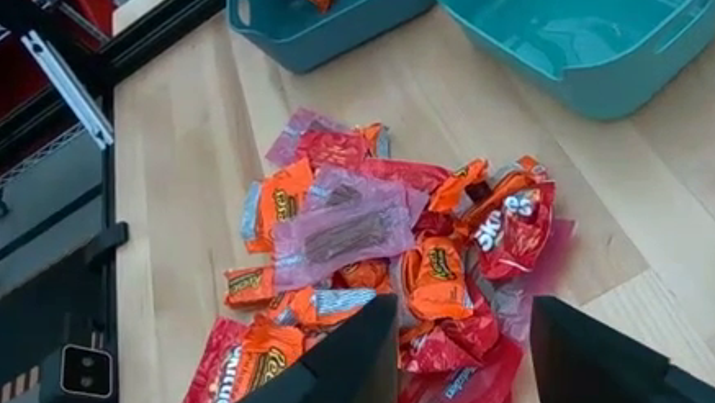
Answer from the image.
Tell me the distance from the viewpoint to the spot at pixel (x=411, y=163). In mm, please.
Around 412 mm
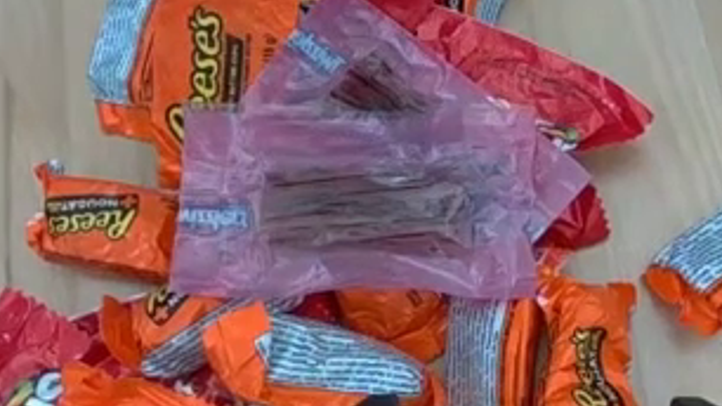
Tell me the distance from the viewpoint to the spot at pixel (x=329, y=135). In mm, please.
Around 249 mm
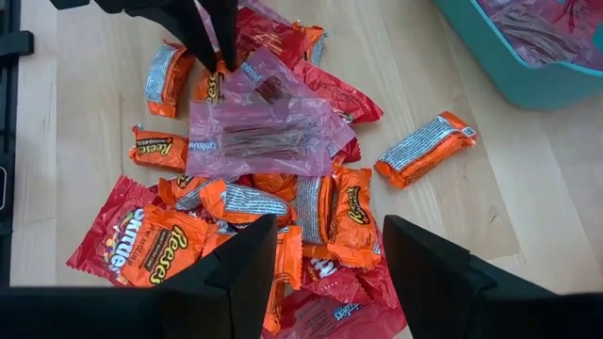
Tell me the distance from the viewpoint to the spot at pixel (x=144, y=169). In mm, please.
Around 273 mm
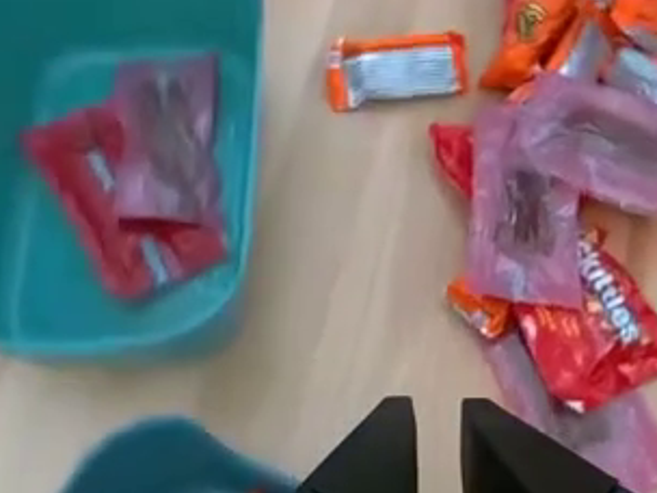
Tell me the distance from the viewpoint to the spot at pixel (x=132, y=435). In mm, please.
Around 246 mm
